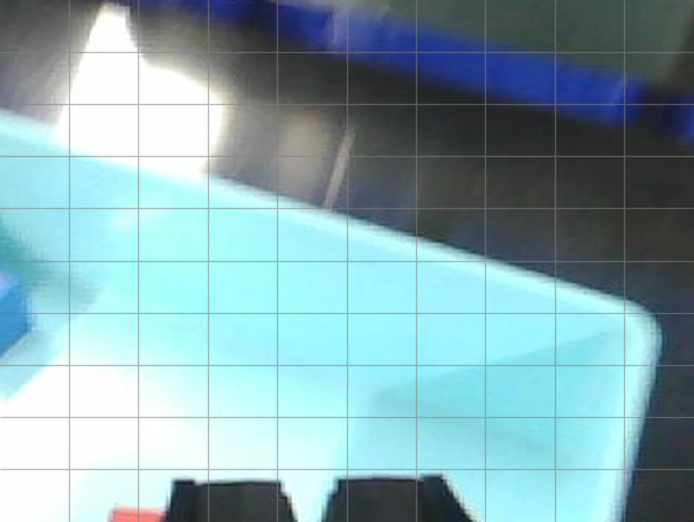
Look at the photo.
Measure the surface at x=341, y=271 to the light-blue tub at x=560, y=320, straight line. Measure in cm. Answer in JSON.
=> {"result_cm": 8.4}
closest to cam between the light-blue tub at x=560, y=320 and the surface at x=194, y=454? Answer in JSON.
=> {"result": "light-blue tub at x=560, y=320"}
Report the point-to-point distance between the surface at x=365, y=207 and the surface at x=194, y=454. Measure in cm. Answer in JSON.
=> {"result_cm": 16.7}
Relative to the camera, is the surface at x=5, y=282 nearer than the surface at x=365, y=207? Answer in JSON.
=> {"result": true}
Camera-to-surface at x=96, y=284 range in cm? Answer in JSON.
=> {"result_cm": 48.2}
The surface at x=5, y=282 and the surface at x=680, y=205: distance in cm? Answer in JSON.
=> {"result_cm": 33.8}
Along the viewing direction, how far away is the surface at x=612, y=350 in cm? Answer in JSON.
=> {"result_cm": 38.7}
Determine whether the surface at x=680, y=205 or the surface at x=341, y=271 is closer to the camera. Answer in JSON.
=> {"result": "surface at x=341, y=271"}
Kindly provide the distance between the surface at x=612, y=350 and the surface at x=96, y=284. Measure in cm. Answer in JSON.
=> {"result_cm": 23.3}
